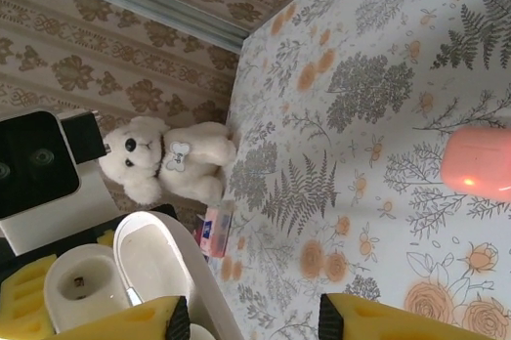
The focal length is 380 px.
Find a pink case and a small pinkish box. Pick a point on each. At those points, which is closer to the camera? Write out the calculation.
Pink case: at (489, 162), depth: about 23.1 cm
Small pinkish box: at (218, 220), depth: about 60.2 cm
Compare the depths: 23.1 < 60.2
Answer: pink case
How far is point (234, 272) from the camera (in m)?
0.560
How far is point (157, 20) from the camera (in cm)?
76.6
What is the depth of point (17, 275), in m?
0.148
